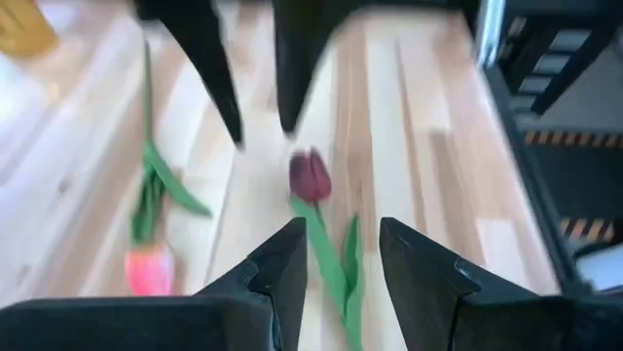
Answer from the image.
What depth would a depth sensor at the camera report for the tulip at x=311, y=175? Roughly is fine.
Approximately 25 cm
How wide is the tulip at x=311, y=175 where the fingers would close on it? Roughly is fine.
Approximately 3 cm
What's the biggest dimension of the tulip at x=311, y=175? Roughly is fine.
Approximately 4 cm
